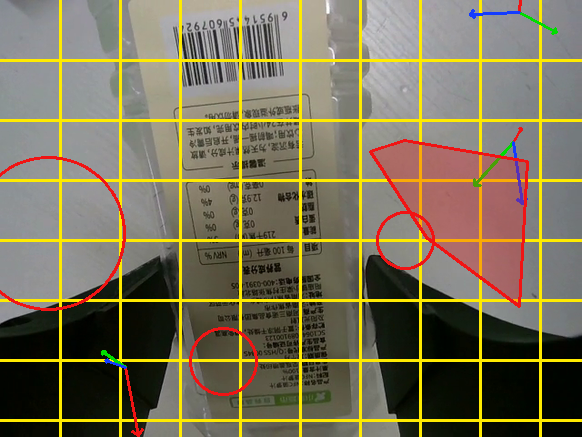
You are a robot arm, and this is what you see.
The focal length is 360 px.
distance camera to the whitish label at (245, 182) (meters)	0.102
